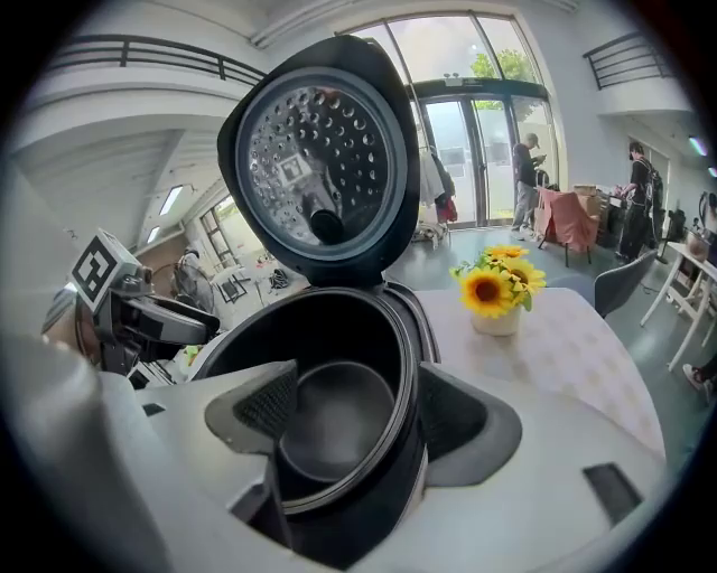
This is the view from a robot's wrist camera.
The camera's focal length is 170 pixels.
Need depth of the point at (482, 182) from the camera. Round it. Tell me briefly.
Looks like 8 ft.

Given the point at (399, 182) and the point at (503, 216), return the one closer to the camera. Tell me briefly.
Closer: the point at (399, 182)

Which is nearer in depth, the point at (468, 256) or the point at (217, 235)? Answer in a sentence.
The point at (468, 256) is nearer.

Is the camera more than 0.4 ft away from the point at (497, 251)?
yes

What's the distance between the point at (497, 251) and the point at (345, 190)? Round it. Tell me briefly.
approx 1 ft

